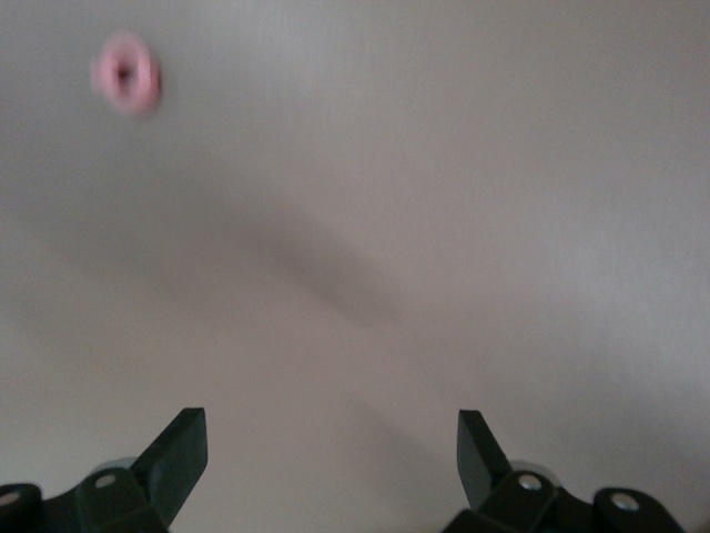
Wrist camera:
> In this photo, does the surface at column 564, row 369 lie less than 60cm from the point the shot was taken from?
yep
> Let me know the depth of the surface at column 464, row 425. I need it in cm.
13.8cm
> how far away is the surface at column 427, row 227 from the camera in this shot
I need it in cm.
24.3cm
> How far is the surface at column 330, row 123 from me, looking through this camera? I need it in cm.
24.0cm
> what depth is the surface at column 521, row 463 at
I need it in cm.
25.9cm
> For this image, determine the depth of the surface at column 333, row 180. I need it in cm.
24.5cm
> what is distance of the surface at column 149, row 253 to the camera
I need it in cm.
26.8cm
